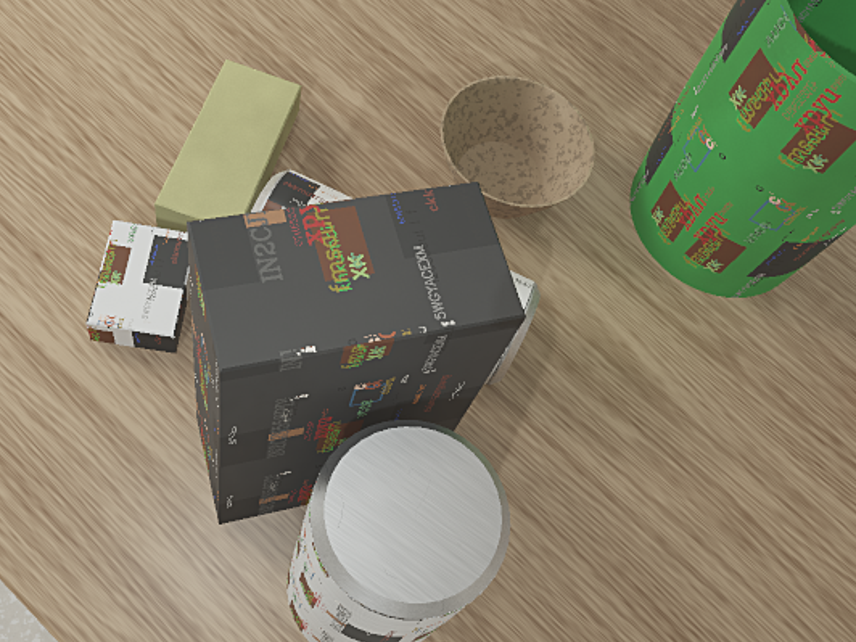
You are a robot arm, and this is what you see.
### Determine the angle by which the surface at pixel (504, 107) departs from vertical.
about 24 degrees

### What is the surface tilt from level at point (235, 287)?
about 0 degrees

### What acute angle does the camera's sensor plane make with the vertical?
about 61 degrees

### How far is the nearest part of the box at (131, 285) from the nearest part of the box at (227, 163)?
about 0.6 cm

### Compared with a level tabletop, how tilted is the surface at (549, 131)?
about 65 degrees

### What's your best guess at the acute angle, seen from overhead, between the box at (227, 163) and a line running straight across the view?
about 75 degrees

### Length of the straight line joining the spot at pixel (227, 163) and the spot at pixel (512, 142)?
about 15.8 cm

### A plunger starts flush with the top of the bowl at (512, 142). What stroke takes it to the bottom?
about 3.4 cm

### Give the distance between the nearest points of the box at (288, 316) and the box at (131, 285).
about 3.3 cm

